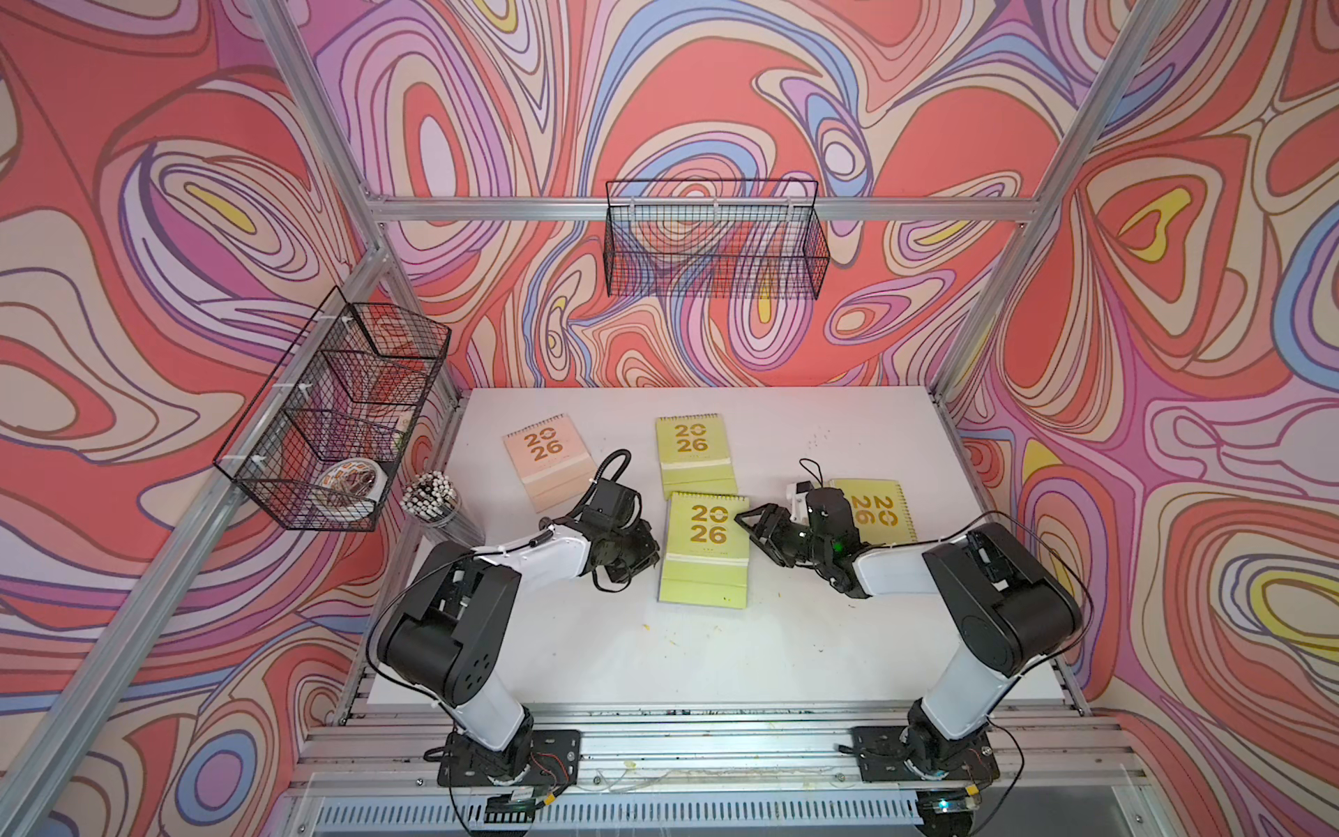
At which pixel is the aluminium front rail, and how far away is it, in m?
(646, 771), 0.742 m
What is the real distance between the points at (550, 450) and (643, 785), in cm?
63.8
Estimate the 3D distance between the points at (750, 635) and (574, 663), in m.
0.299
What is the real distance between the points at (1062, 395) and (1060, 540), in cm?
25.1
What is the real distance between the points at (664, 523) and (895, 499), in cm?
46.6
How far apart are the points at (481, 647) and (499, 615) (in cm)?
3.0
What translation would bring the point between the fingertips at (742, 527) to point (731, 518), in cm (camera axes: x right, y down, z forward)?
-2.0, -1.5, 1.0
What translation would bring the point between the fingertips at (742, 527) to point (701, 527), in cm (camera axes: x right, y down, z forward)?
-7.6, 0.1, 0.5
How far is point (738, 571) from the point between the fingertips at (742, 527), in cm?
8.2
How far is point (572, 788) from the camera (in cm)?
72.9
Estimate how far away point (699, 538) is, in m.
0.933
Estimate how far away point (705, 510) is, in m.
0.971
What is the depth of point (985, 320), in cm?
108.8
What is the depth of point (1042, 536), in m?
0.929
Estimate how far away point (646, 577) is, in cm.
92.4
